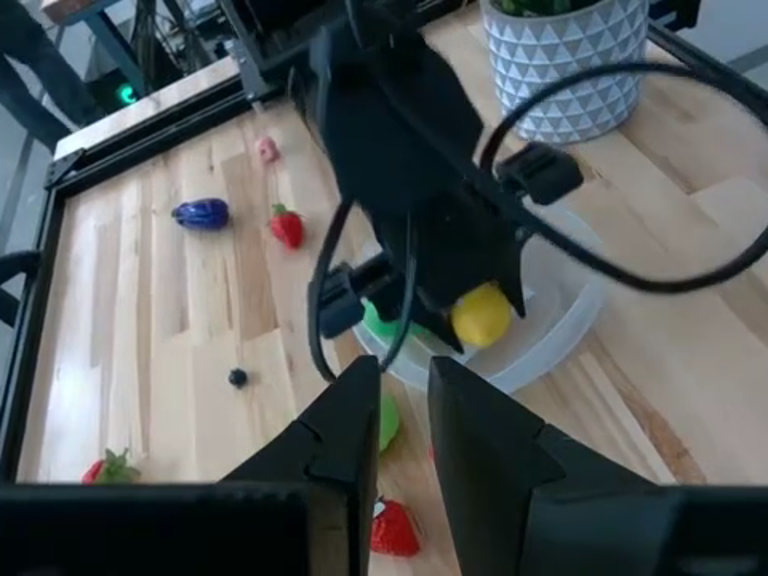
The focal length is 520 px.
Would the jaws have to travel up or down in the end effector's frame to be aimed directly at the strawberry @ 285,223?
Down.
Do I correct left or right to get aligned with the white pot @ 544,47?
Right.
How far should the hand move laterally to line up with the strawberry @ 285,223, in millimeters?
Left 89 mm.
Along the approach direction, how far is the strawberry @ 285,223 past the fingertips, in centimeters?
40.0 cm.
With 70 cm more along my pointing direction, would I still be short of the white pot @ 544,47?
No.
